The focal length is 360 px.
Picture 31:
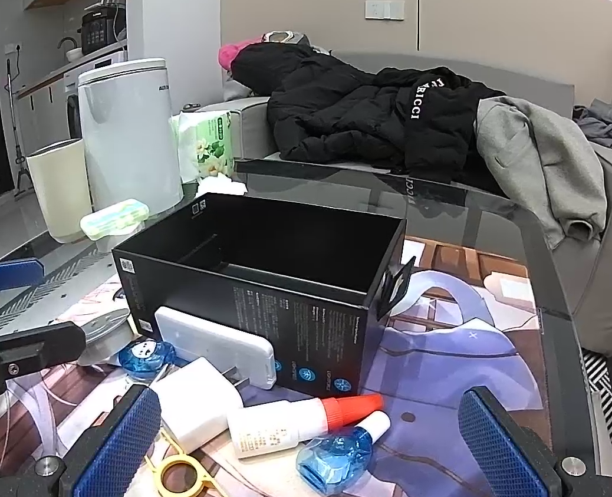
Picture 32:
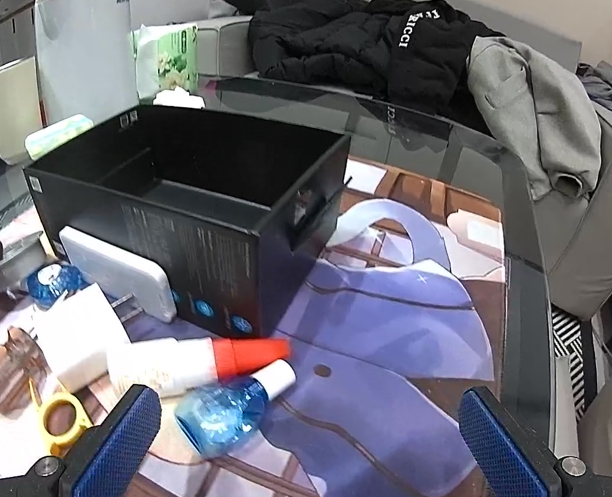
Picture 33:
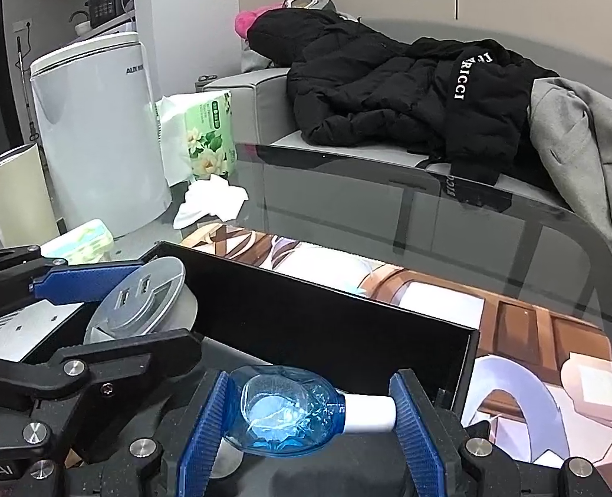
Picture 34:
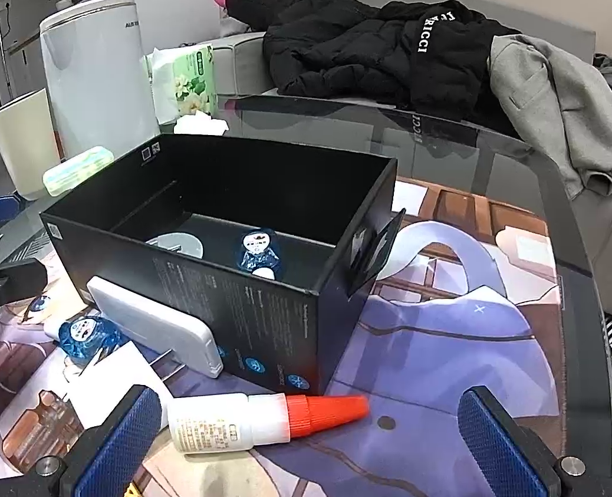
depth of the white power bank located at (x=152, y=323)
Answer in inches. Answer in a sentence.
It's roughly 6.3 in from the lens.

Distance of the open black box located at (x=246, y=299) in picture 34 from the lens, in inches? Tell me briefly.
Maybe 5.0 in.

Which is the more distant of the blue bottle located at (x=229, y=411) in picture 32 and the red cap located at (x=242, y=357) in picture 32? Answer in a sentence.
The red cap, it's more distant.

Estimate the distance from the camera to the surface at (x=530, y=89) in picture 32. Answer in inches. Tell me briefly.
About 26.5 in from the camera.

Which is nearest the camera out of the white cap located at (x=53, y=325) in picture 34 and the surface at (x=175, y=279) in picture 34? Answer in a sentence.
It's the surface at (x=175, y=279) in picture 34.

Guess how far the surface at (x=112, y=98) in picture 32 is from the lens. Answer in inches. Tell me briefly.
Depth: 16.2 in.

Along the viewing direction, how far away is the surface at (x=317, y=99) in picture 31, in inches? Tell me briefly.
Roughly 42.6 in from the viewpoint.

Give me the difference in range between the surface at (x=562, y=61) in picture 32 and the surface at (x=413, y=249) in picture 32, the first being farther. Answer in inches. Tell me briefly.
Something like 26.4 in.

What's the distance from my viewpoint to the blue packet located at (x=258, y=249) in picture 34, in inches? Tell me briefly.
Approximately 8.6 in.

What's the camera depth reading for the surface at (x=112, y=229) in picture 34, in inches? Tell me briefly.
Estimated at 8.9 in.

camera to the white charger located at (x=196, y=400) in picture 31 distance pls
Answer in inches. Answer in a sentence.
I'd estimate 6.8 in.

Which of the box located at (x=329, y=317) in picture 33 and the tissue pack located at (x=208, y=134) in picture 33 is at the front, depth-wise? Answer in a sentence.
The box is nearer.

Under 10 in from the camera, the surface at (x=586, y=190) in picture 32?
no

